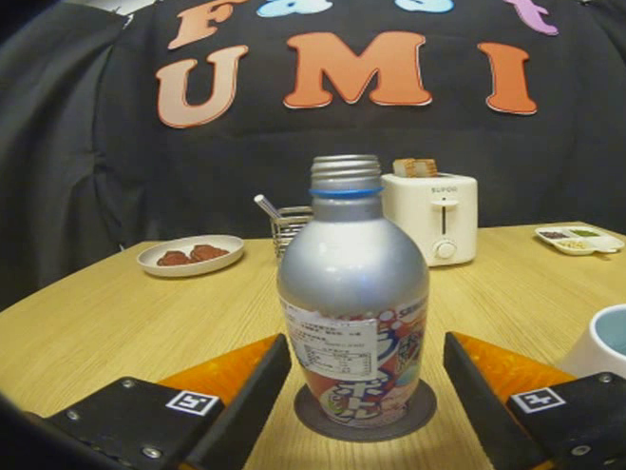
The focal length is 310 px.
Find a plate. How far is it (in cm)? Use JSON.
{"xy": [190, 255], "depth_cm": 51.0}
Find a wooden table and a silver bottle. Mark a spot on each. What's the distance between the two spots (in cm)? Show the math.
Wooden table: pixel (122, 324), depth ≈ 27.4 cm
Silver bottle: pixel (354, 296), depth ≈ 11.2 cm
Gap across the image ≈ 29.3 cm
Depth gap = 27.4 − 11.2 = 16.2 cm
Straight-line distance = √(gap across the image² + depth gap²) = √(29.3² + 16.2²) = 33.5 cm
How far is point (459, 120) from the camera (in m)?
0.673
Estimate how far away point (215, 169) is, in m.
0.773
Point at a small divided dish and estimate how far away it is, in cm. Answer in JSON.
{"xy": [578, 239], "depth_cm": 46.8}
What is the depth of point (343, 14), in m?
0.615
